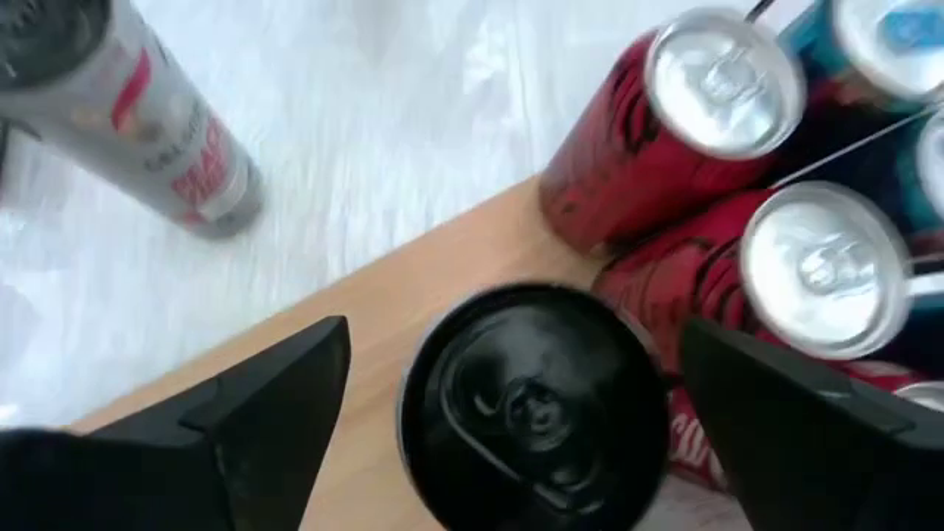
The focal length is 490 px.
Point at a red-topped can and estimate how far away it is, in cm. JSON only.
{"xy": [693, 112], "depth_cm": 15.3}
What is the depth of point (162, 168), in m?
0.20
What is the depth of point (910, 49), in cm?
15.4
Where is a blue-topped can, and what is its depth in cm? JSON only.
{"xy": [866, 43], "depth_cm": 15.3}
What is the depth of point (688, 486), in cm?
24.7
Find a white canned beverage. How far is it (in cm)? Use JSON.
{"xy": [99, 93], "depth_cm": 15.3}
